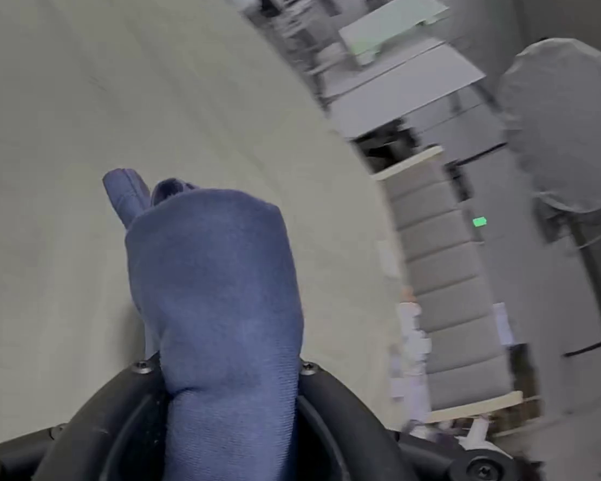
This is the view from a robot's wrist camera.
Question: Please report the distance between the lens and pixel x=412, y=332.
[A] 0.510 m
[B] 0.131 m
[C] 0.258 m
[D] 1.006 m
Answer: [D]

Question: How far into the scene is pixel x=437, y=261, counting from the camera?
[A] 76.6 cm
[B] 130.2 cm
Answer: [B]

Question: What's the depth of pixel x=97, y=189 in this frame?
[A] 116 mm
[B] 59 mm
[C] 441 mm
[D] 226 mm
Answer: [D]

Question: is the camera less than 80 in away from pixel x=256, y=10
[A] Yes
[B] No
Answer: [B]

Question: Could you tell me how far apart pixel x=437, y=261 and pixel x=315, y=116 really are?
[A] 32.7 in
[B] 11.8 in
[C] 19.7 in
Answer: [A]

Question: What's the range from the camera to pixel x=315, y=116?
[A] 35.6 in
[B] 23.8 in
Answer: [A]

